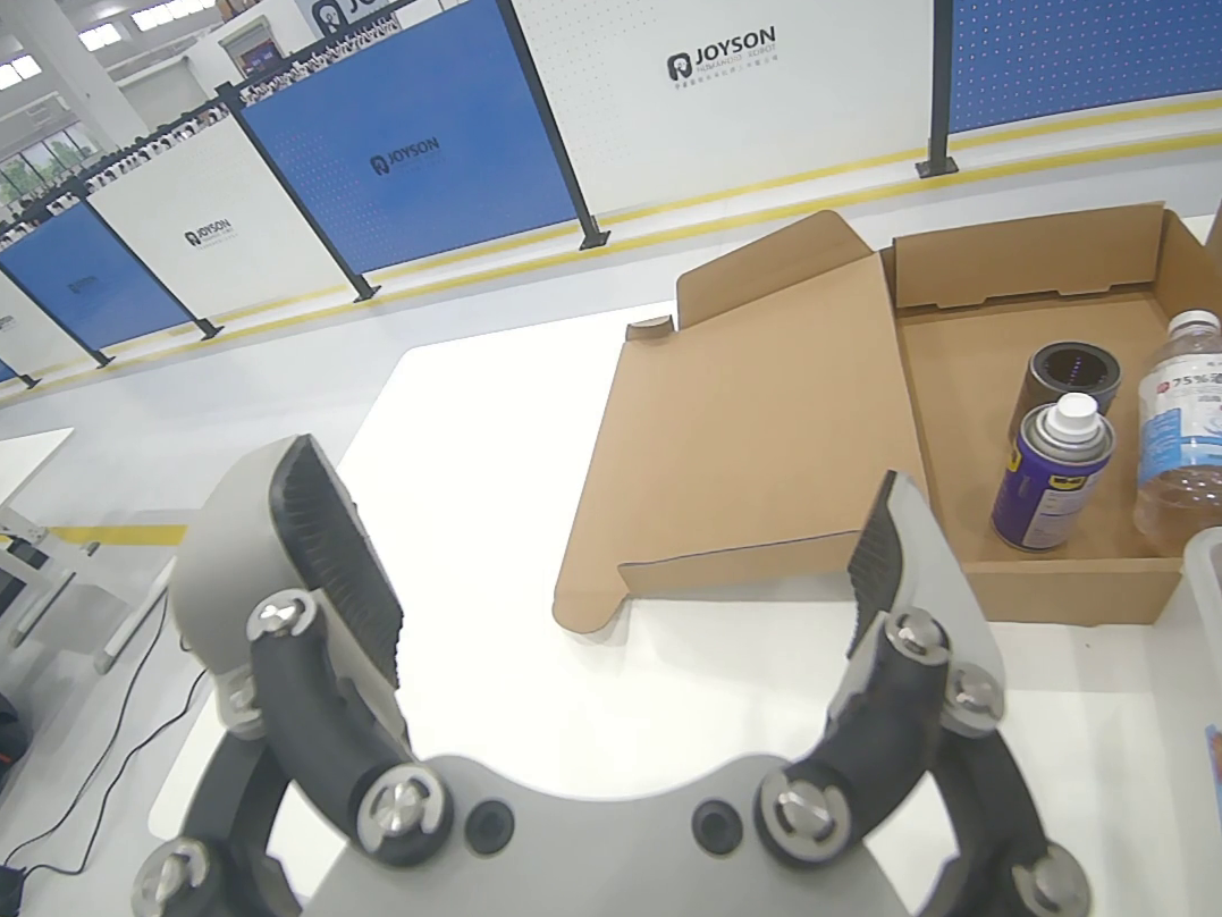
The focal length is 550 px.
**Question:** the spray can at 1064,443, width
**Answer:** That'd be about 4.5 cm.

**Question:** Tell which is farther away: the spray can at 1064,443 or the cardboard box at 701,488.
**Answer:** The cardboard box, I'd say.

